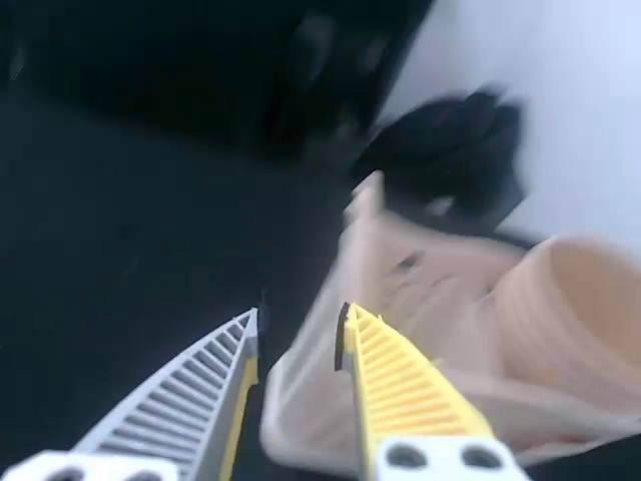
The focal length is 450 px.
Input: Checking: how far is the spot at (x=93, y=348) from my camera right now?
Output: 29.3 centimetres
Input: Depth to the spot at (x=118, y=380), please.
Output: 28.6 centimetres
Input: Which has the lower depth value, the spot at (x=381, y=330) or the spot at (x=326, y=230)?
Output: the spot at (x=381, y=330)
